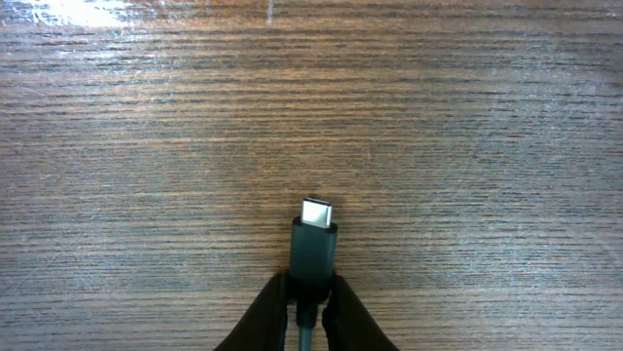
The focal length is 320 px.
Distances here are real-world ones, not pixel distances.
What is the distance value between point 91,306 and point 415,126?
10.9 centimetres

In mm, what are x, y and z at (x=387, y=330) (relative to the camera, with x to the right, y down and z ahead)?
(26, 50, 102)

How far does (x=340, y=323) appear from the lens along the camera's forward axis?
6.8 cm

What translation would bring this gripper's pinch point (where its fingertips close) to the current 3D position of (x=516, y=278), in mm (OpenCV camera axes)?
(64, -3, 1)

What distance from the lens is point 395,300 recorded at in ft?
0.321

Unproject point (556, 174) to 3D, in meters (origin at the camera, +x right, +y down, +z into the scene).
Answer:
(0.067, 0.000, 0.085)

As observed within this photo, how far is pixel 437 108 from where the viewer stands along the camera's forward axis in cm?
7.8

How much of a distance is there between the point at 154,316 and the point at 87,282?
0.022 m

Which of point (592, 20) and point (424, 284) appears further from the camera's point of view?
point (424, 284)

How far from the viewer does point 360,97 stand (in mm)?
77

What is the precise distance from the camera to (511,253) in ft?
0.305

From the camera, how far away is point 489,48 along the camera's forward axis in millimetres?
74

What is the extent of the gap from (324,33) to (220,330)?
0.092m

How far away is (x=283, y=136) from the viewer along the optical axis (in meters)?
0.080

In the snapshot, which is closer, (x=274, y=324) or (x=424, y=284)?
(x=274, y=324)

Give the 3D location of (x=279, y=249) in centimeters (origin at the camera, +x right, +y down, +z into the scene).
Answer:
(-0.8, 2.1, 9.1)

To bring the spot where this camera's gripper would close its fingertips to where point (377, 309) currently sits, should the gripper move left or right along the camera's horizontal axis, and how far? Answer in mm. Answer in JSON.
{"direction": "right", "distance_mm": 22}

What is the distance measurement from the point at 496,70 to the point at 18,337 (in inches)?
6.26

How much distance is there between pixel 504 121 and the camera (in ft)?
0.261

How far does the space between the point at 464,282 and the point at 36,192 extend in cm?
12.4

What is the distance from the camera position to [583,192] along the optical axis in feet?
0.284

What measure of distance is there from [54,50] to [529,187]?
12.4 cm

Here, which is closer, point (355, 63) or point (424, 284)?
point (355, 63)

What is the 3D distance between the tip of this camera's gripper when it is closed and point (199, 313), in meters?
0.035
